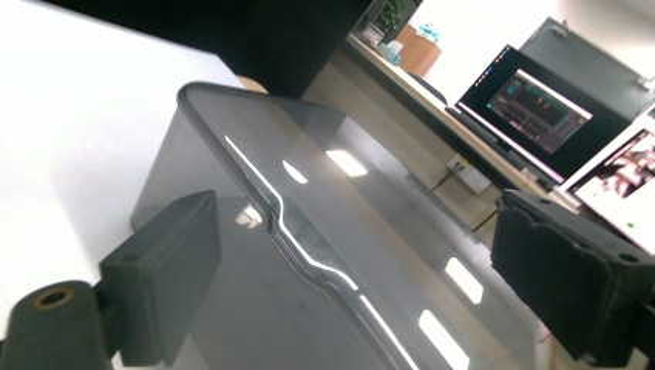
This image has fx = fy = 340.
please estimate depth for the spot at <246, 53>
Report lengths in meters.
Somewhere near 1.449 m.
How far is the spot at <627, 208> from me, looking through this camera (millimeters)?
Its depth is about 1327 mm.
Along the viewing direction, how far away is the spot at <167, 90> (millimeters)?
Its depth is about 369 mm.
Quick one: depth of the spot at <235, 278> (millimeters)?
The depth is 160 mm.
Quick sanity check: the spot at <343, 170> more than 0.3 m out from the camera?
No.
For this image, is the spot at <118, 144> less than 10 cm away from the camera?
No.
